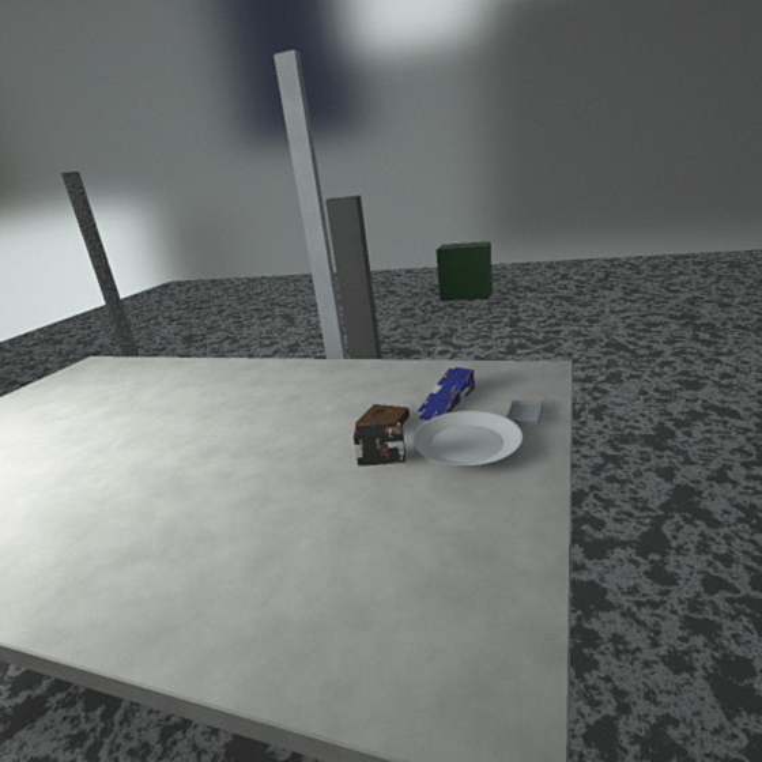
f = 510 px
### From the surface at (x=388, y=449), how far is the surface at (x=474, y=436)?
13 centimetres.

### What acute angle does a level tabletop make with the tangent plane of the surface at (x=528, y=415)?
6 degrees.

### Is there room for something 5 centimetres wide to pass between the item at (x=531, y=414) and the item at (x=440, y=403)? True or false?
True.

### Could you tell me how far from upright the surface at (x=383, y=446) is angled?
0 degrees.

